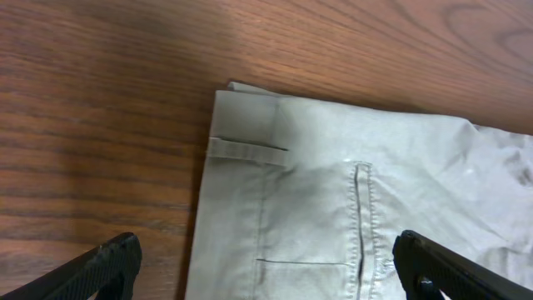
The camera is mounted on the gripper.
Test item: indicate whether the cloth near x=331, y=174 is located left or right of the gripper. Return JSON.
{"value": "right"}
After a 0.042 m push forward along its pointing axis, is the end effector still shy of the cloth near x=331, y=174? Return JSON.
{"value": true}
